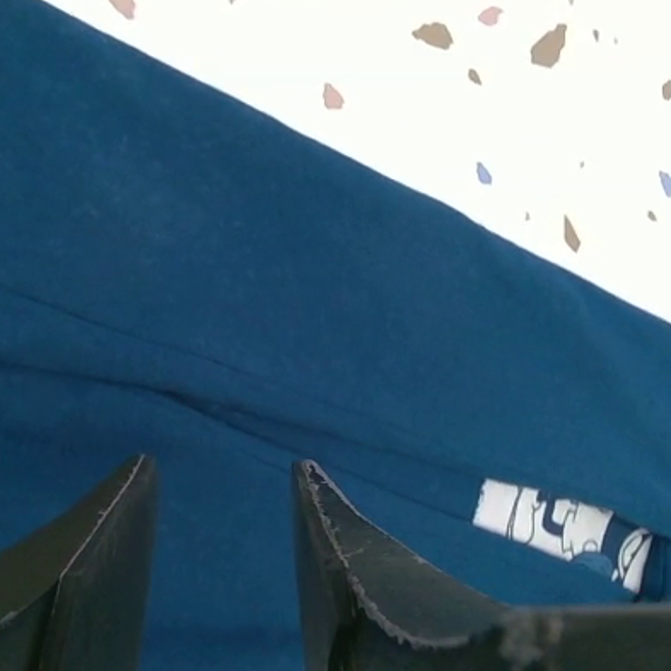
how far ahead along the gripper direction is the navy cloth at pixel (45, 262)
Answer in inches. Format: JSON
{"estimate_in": 3.2}
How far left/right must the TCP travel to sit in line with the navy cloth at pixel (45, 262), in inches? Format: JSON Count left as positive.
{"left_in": 2.3}
